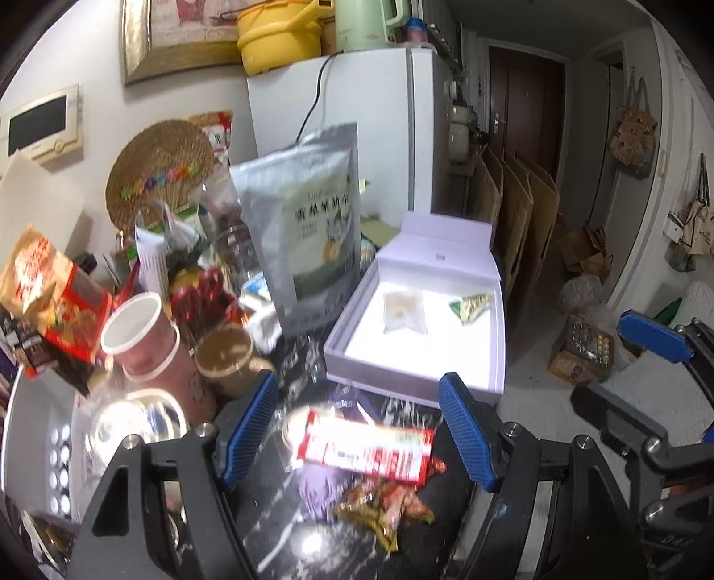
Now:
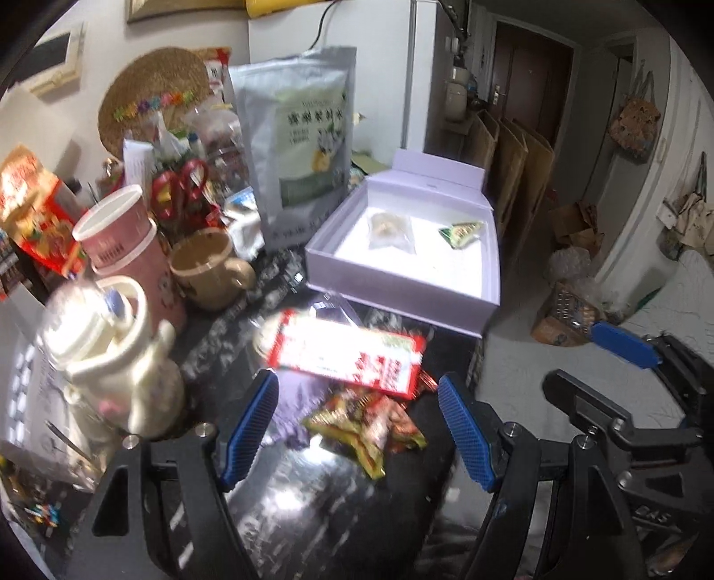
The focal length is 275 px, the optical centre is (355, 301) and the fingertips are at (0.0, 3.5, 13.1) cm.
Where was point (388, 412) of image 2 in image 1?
[402, 499]
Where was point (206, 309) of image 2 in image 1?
[233, 398]
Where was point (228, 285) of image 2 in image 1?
[252, 379]
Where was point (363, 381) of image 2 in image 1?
[379, 472]
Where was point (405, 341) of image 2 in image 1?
[417, 435]
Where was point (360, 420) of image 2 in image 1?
[378, 506]
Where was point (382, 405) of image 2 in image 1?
[396, 494]
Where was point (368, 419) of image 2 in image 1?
[385, 506]
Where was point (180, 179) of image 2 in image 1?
[196, 286]
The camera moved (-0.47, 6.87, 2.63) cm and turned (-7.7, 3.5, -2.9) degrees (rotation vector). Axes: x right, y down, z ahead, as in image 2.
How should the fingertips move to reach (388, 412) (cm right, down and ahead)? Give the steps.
Same point in image 1: (402, 499)
Lens distortion: too large to triangulate
Depth ≈ 19.7 cm
Right of the camera ≈ 2.5 cm
Down from the camera ≈ 8.5 cm
Offset = (right, down, depth) - fingertips = (2.5, 8.5, 19.7) - (0.0, 3.5, 13.1) = (2.5, 5.0, 6.6) cm
Would the fingertips close on that exact spot? no
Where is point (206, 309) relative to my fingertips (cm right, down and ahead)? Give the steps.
Same point in image 1: (233, 398)
Lens distortion: too large to triangulate
Depth ≈ 31.1 cm
Right of the camera ≈ -18.9 cm
Down from the camera ≈ 1.0 cm
Offset = (right, down, depth) - fingertips = (-18.9, 1.0, 31.1) - (0.0, 3.5, 13.1) = (-18.9, -2.5, 18.0) cm
Would the fingertips close on that exact spot? no
